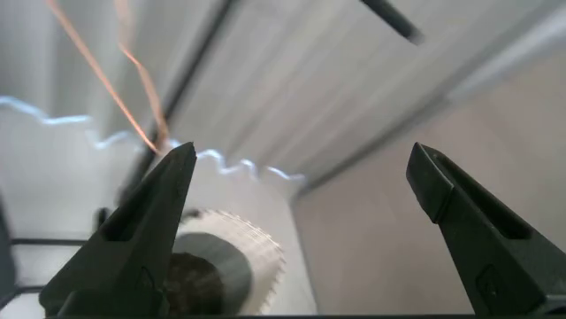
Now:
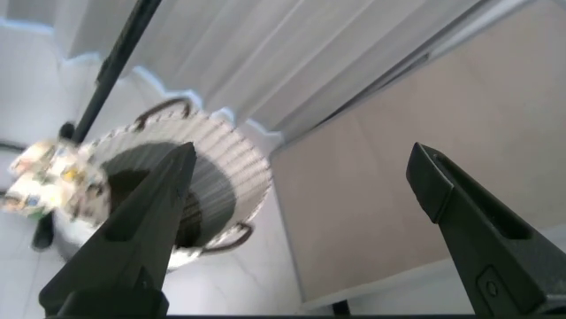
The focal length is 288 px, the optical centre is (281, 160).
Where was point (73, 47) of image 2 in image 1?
[104, 131]
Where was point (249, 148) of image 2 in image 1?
[261, 230]
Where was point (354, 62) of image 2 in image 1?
[368, 111]
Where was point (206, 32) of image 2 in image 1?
[220, 103]
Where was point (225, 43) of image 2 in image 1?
[239, 110]
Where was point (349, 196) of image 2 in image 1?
[372, 248]
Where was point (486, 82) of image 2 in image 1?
[511, 134]
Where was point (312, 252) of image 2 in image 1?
[338, 303]
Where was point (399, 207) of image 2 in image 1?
[423, 264]
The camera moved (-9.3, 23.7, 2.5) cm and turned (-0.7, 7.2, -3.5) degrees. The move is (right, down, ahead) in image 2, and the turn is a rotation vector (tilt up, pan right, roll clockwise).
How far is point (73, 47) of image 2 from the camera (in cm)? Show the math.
Match in image 1: (104, 131)
Lens distortion: small
Without the rotation = (104, 131) rotated by (0.7, -7.2, 3.5) degrees = (52, 112)
Disparity in y = 112 - 47 = 65 px
Pixels from centre = 112 - 160 = -48 px
Depth = (focal length · move down - pixels from centre · move ahead) / disparity = (288 · 23.7 - (-48) · 2.5) / 65 = (6825.6 - (-120)) / 65 = 6945.6 / 65 = 106.9 cm
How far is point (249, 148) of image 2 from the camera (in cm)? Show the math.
Match in image 1: (261, 230)
Lens distortion: small
Without the rotation = (261, 230) rotated by (0.7, -7.2, 3.5) degrees = (220, 225)
Disparity in y = 225 - 148 = 77 px
Pixels from centre = 225 - 160 = 65 px
Depth = (focal length · move down - pixels from centre · move ahead) / disparity = (288 · 23.7 - 65 · 2.5) / 77 = (6825.6 - 162.5) / 77 = 6663.1 / 77 = 86.5 cm
